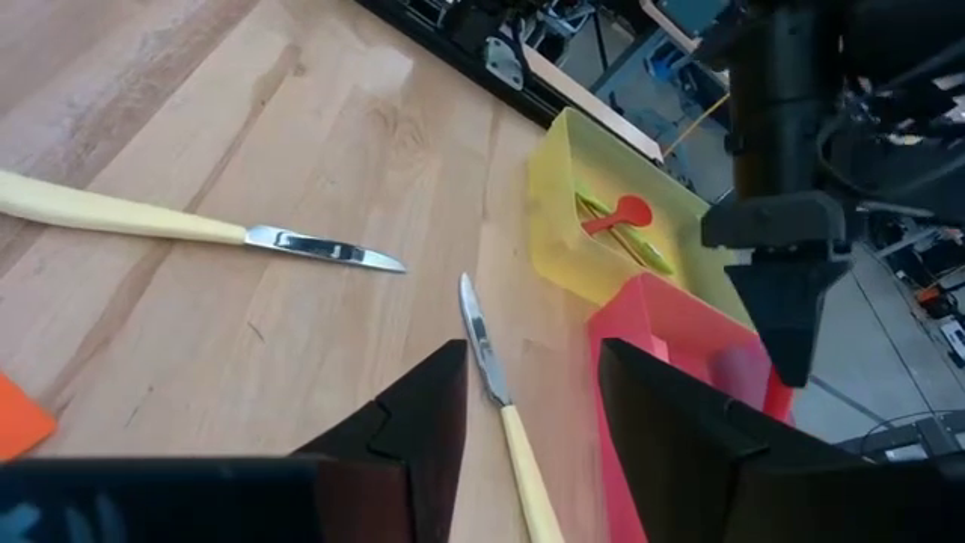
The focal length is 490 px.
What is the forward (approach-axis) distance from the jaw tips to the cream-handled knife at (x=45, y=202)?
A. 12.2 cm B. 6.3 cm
A
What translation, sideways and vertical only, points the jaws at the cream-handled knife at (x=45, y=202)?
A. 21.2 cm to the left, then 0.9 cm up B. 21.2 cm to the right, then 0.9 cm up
A
